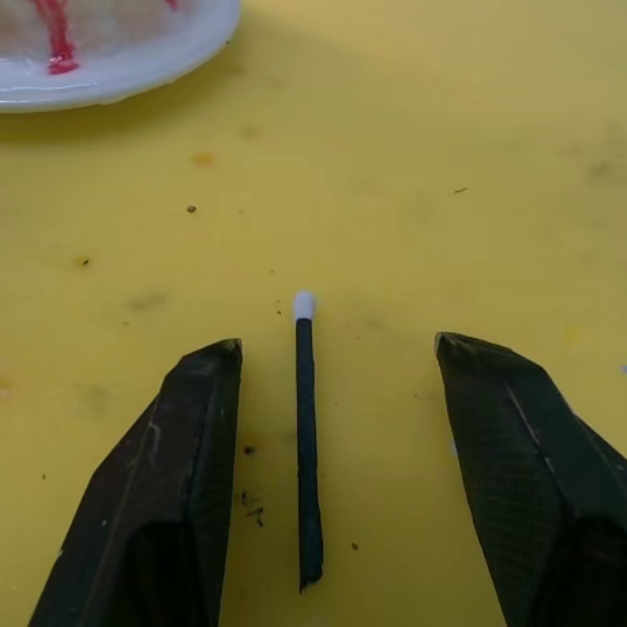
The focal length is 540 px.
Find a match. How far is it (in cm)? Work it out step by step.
Pixel: (306, 438)
Endpoints: (305, 292), (311, 583)
Size in the image = √((311 - 305)² + (583 - 292)²) = 291 px
Physical size ≈ 5.6 cm
Distance from the camera = focal length × physical size / size in the image = 540 × 5.6 / 291 = 10.4 cm
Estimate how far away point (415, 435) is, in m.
0.104
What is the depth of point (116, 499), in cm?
6.2
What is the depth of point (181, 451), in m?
0.067
